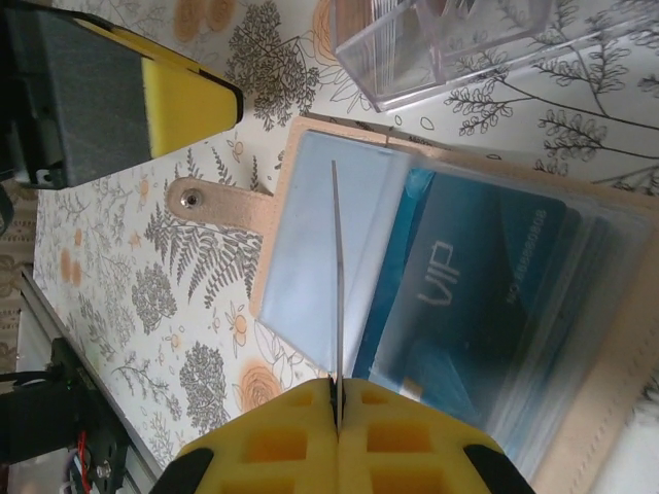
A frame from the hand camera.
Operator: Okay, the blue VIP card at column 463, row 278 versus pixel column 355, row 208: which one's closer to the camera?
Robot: The blue VIP card at column 463, row 278.
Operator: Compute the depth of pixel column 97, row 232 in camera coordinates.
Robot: Maybe 38.4 cm.
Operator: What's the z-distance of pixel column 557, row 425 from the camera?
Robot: That's 11.2 cm.
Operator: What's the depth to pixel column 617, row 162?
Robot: Roughly 11.1 cm.
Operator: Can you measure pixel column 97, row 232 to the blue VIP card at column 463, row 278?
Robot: I get 37.4 cm.
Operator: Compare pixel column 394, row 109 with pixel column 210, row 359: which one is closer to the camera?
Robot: Pixel column 394, row 109, I think.
